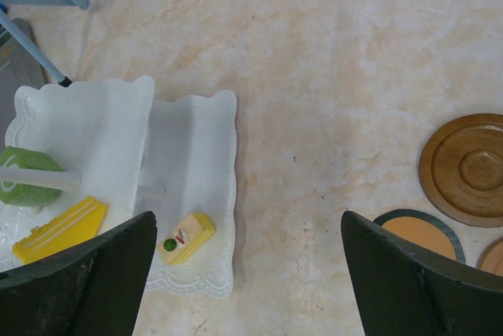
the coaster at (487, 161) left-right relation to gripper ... right
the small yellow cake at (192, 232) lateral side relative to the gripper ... left
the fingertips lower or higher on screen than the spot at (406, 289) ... higher
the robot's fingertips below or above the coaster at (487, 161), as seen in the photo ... below
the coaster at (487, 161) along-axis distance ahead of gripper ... 11.8 centimetres
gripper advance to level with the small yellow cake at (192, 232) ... 9.7 centimetres
